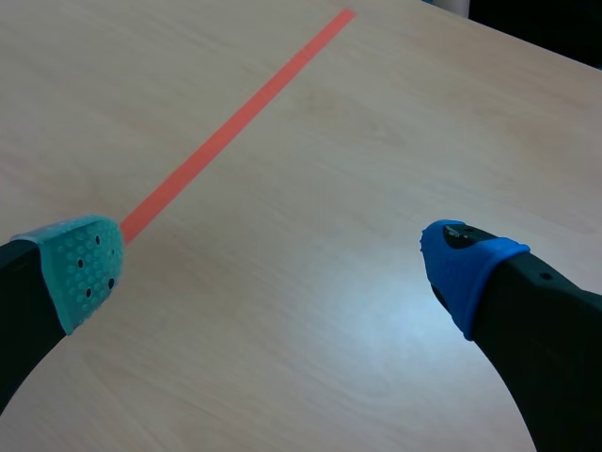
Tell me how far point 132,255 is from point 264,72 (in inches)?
10.42

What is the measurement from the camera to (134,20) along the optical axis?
47.0 centimetres

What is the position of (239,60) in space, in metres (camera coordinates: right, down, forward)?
(-0.082, -0.199, 0.445)

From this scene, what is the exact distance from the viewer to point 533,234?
355 mm

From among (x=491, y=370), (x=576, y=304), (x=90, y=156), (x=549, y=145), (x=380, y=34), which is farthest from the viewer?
(x=380, y=34)

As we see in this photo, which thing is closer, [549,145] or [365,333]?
[365,333]

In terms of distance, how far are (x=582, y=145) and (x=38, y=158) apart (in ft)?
1.92

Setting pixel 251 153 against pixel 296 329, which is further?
pixel 251 153

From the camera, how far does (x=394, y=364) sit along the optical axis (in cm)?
28.1

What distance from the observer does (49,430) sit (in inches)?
9.41

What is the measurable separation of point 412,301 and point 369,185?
0.397ft

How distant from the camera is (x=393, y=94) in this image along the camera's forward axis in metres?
0.44

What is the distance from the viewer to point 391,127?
0.41 m

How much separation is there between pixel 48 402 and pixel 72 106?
290 millimetres

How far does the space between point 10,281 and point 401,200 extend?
32.3cm

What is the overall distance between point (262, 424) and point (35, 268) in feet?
0.69

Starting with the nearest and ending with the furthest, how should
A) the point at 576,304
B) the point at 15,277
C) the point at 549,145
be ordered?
1. the point at 576,304
2. the point at 15,277
3. the point at 549,145

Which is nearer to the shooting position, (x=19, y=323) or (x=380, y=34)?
(x=19, y=323)

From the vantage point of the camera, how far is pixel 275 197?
13.76 inches

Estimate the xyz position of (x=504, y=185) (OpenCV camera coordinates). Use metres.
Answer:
(0.207, -0.041, 0.383)

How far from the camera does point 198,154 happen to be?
366mm

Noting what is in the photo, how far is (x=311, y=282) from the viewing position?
0.31 m

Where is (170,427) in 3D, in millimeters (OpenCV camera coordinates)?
(-92, 138, 247)
